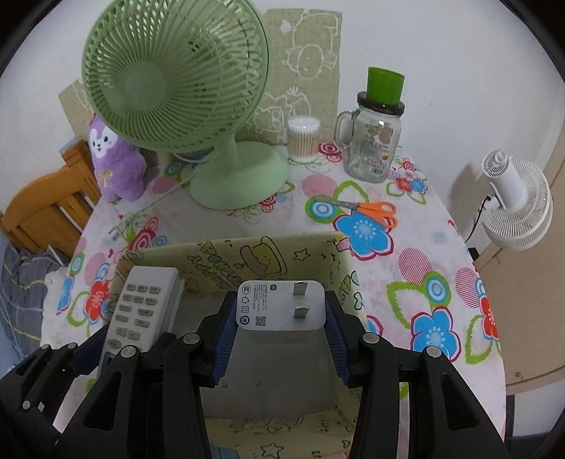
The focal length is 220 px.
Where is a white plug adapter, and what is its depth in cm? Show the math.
Location: (280, 309)
Edge pixels: (281, 280), (281, 331)
Size in the image = 331 - 280 = 51 px
Real size ~ 2.7 cm
Distance = focal length * real size / size in the image = 220 * 2.7 / 51 = 11.6 cm
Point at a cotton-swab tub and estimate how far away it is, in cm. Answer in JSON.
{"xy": [304, 139], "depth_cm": 34.2}
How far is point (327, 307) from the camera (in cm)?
10.6
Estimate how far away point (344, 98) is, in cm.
35.0
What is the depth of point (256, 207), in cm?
32.2
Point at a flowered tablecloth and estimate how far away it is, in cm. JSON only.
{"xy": [416, 268], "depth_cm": 24.6}
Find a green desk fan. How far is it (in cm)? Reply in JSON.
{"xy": [176, 81], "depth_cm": 12.9}
